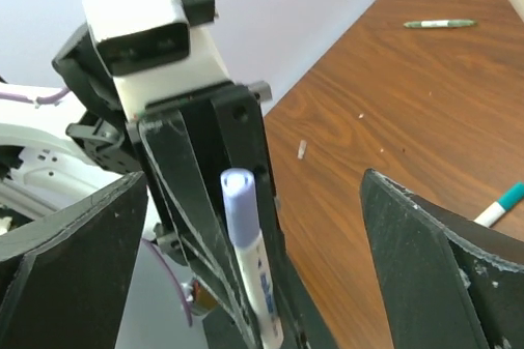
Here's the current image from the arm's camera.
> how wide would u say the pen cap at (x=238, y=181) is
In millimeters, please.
12 millimeters
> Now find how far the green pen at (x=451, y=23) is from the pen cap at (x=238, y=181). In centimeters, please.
57.9 centimeters
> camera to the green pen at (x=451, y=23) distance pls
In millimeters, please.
609 millimeters
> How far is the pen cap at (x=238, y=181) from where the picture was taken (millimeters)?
146 millimeters
